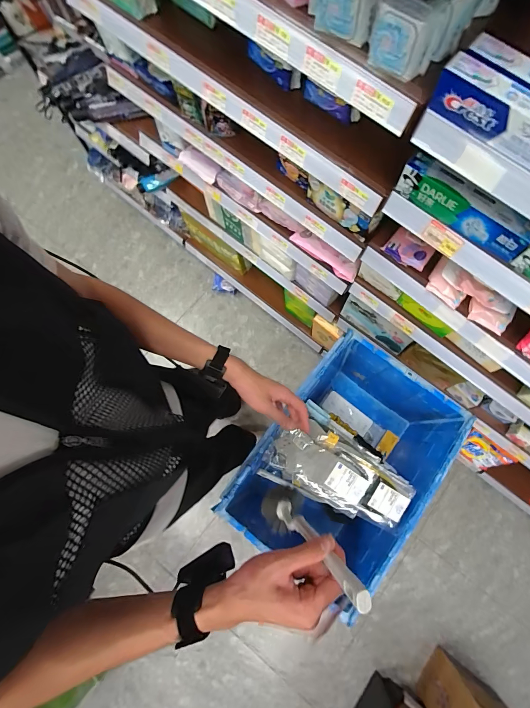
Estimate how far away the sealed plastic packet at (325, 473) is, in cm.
78.2
